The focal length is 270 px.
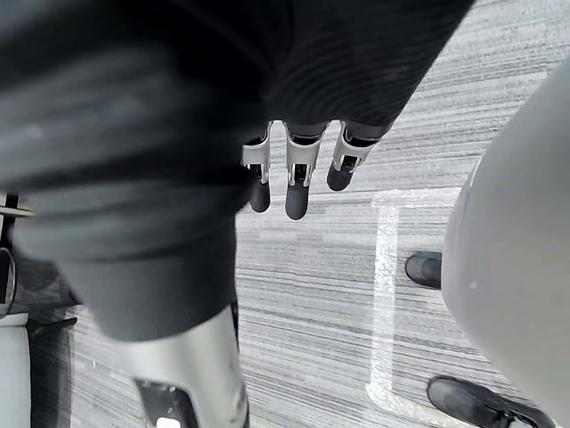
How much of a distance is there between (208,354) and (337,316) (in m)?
0.55

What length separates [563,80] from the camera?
0.10 metres

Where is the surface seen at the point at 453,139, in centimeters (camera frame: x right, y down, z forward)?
(32.3, -15.5, 49.5)

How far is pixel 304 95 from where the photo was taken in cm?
7.1

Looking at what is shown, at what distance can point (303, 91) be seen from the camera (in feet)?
0.23

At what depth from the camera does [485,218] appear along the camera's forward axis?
134 mm

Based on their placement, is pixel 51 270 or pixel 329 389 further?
pixel 51 270

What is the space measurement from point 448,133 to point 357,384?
0.51m

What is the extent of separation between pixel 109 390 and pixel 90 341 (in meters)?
0.20

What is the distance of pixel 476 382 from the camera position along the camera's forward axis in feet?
1.45

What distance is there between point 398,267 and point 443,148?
23.7 centimetres

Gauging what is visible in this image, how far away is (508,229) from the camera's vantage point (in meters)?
0.12

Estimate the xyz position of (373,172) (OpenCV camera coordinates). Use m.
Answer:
(0.199, -0.108, 0.561)

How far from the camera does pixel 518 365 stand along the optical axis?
0.13m

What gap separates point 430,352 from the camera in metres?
0.48

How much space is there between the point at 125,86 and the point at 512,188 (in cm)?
15.1

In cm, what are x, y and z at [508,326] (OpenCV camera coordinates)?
(11.0, 4.9, 12.8)

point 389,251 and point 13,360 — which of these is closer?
point 389,251

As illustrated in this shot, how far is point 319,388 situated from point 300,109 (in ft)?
2.05

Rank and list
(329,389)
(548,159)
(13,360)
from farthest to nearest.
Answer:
(13,360) > (329,389) > (548,159)

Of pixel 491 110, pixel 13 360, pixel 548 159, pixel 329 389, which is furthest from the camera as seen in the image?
pixel 13 360

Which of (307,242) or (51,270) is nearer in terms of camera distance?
(307,242)

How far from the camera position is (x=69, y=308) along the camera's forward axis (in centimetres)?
105.5
